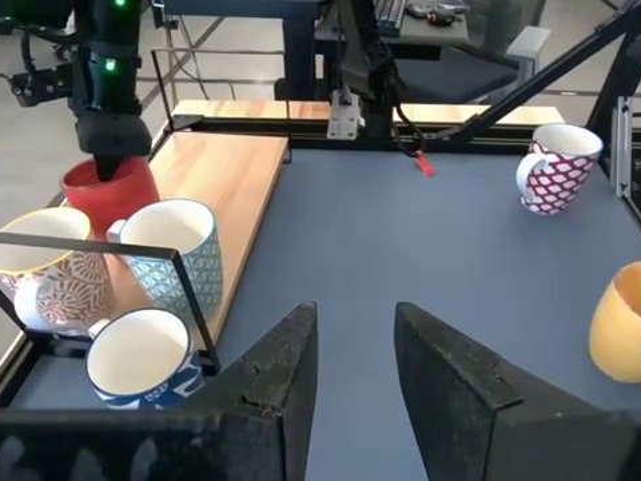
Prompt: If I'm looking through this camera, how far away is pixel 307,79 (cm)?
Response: 114.6 centimetres

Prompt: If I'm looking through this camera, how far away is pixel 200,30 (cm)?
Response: 362.7 centimetres

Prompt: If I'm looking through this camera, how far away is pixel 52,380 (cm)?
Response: 44.5 centimetres

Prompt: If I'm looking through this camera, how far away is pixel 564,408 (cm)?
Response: 5.8 centimetres

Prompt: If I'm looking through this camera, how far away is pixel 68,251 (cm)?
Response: 36.3 centimetres

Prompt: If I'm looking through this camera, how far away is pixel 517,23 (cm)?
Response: 177.3 centimetres

